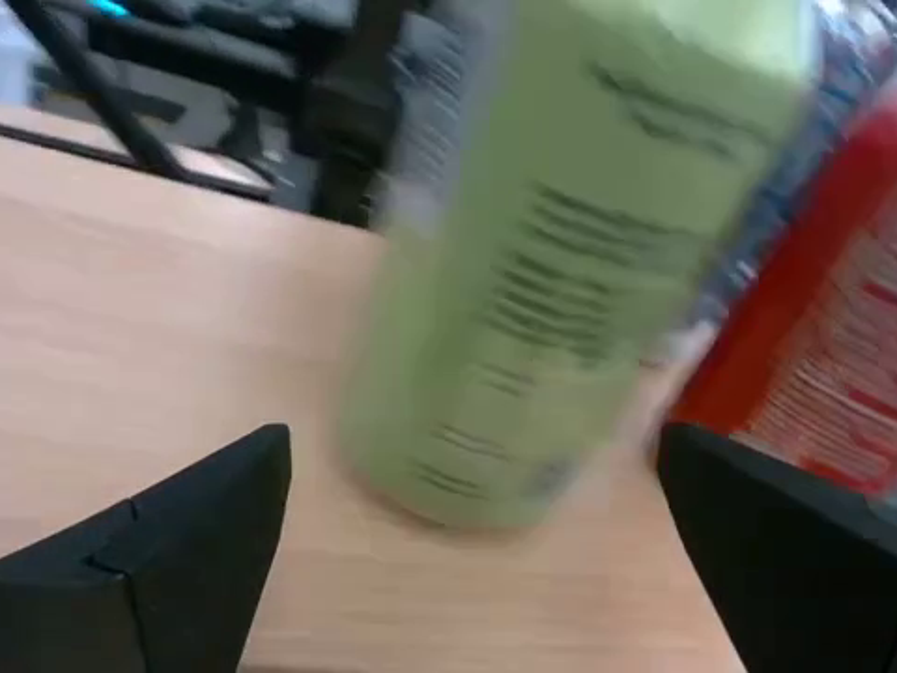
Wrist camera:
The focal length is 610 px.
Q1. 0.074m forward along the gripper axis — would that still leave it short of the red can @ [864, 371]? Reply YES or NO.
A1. NO

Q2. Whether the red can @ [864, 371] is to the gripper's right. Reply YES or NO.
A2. YES

